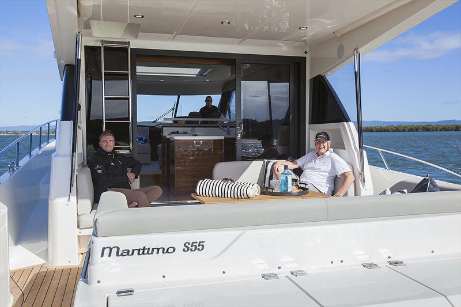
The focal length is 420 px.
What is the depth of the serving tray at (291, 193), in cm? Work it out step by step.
Edge pixels: (260, 191), (309, 192)
Actual size ≈ 37.1 cm
Size in the image = sqrt((309 - 260)^2 + (192 - 191)^2) = 49 px
Distance from the camera = focal length * actual size / size in the image = 420 * 37.1 / 49 = 318.0 cm
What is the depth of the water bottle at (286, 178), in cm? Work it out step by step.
Edge pixels: (286, 165), (286, 192)
Actual size ≈ 21.3 cm
Size in the image = 192 - 165 = 27 px
Distance from the camera = focal length * actual size / size in the image = 420 * 21.3 / 27 = 331.3 cm
